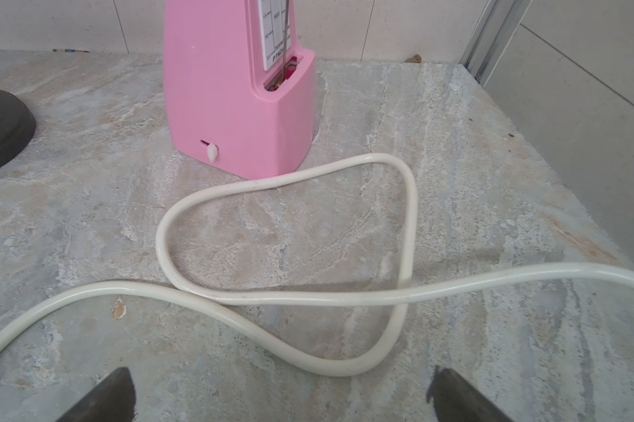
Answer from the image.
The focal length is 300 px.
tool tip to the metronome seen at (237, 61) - 166 millimetres.
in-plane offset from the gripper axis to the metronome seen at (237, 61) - Left: 29 millimetres, up: 79 millimetres.
